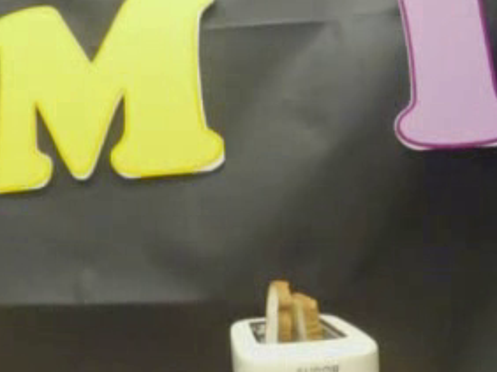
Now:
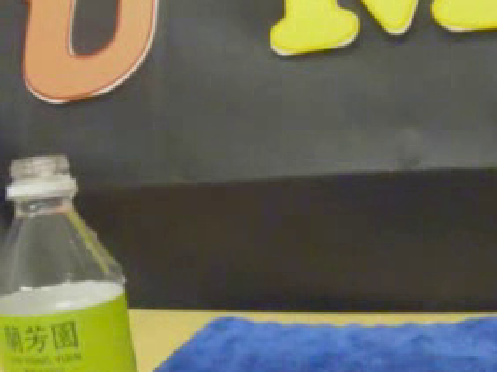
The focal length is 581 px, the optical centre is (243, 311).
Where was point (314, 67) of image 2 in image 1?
[15, 205]
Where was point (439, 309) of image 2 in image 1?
out of view
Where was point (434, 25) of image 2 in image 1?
[112, 171]
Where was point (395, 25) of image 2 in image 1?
[80, 170]
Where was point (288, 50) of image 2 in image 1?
out of view
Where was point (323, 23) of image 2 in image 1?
[24, 166]
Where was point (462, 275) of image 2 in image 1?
out of view
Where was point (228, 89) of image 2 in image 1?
out of view
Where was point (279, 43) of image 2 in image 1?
out of view
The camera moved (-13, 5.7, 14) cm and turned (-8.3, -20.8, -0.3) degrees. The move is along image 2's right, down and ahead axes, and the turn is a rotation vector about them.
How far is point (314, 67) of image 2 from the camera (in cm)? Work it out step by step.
Same point in image 1: (15, 205)
Lens distortion: too large to triangulate
Depth by eye ≈ 68.0 cm
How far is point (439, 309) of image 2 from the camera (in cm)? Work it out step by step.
Same point in image 1: out of view, so can't triangulate
Depth by eye ≈ 71.1 cm
